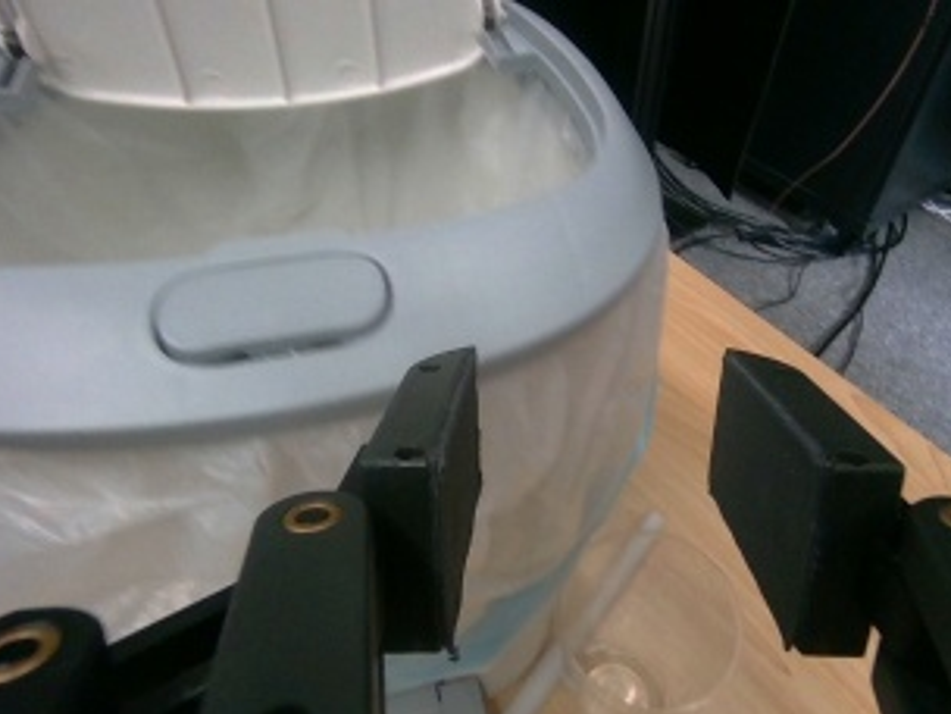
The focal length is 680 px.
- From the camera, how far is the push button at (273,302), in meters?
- 0.122 m
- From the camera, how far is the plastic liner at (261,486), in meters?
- 0.125 m
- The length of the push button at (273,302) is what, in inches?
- 1.6 in
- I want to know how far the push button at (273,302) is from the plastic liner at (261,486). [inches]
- 1.3 in
